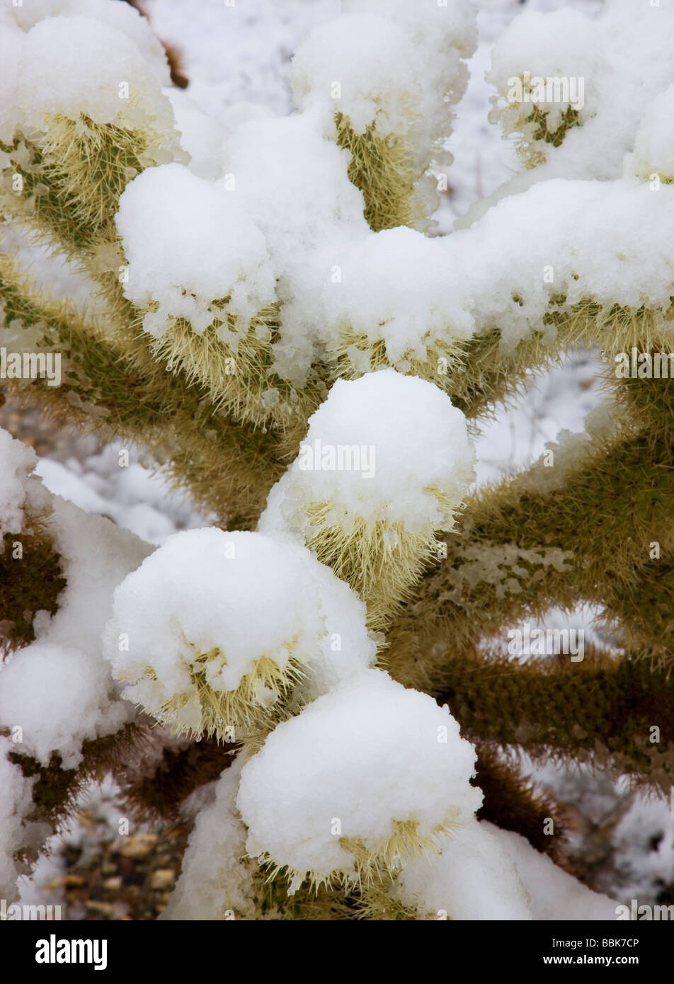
Input: What's the physical length of the clump of snow at [230, 619]? Round it.
Output: 0.09 m
Input: How far does the camera sit from the clump of snow at [230, 619]? Round it.
Output: 0.37 m
